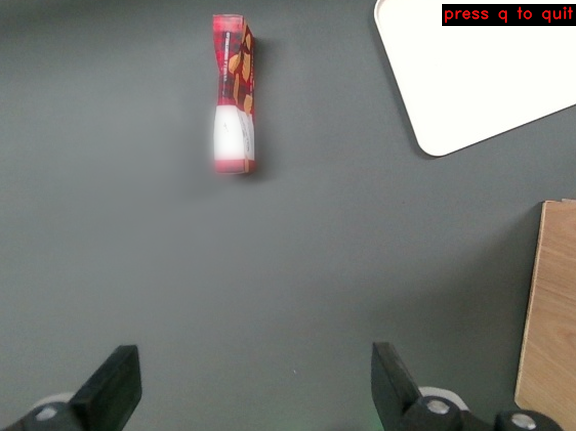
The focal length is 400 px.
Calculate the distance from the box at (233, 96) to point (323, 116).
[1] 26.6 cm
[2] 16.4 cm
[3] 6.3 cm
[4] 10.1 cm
2

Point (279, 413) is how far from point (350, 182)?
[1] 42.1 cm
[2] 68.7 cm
1

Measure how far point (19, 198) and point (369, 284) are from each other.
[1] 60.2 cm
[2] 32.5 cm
1

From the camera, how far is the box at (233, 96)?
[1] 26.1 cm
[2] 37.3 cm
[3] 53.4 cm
3

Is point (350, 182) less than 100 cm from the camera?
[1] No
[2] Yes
2

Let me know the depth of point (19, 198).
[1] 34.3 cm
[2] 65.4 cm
2

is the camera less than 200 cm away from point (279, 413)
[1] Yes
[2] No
1

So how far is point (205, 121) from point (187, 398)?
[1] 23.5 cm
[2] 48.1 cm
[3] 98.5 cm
2

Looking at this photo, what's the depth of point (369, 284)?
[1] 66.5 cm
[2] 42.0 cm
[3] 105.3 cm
1

